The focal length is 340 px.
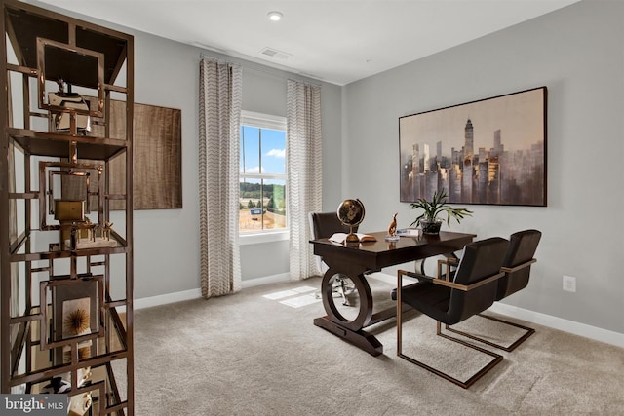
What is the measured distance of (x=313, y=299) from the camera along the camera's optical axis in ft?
12.2

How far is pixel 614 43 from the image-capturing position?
2605 millimetres

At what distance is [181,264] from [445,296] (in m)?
2.66

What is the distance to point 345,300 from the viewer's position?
3516mm

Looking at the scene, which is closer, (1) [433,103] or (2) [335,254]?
(2) [335,254]

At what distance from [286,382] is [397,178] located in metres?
2.91

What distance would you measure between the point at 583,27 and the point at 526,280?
211 cm

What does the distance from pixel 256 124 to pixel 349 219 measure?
2.15 metres

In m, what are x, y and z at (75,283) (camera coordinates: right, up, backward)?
(-0.79, -0.25, -1.13)

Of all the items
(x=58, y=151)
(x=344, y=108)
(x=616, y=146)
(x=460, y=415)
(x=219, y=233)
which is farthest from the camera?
(x=344, y=108)

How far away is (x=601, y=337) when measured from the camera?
2.68 metres

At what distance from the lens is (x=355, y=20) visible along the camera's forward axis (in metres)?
3.09

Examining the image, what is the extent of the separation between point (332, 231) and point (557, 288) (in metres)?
2.10

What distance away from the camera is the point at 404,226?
4.21 m

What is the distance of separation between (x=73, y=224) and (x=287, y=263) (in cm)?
349

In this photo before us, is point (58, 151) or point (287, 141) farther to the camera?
point (287, 141)

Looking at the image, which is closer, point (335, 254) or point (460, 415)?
point (460, 415)

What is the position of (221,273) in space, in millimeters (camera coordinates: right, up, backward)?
(-1012, -733, -3785)

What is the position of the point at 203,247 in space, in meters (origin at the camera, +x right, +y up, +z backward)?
(-1.20, -0.44, -3.73)

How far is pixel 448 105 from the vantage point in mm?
3727

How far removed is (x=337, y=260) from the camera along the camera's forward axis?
104 inches

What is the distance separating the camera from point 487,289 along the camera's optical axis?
86.5 inches

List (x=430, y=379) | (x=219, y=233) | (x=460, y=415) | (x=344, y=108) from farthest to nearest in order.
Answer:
(x=344, y=108) > (x=219, y=233) > (x=430, y=379) > (x=460, y=415)
